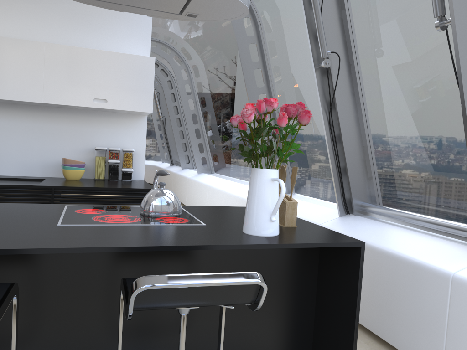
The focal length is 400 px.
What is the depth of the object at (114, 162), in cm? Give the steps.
Edge pixels: (95, 164), (132, 164)
Physical size: about 36.3 cm
Size in the image = 132 - 95 = 37 px
Depth = focal length * physical size / size in the image = 400 * 36.3 / 37 = 392.4 cm
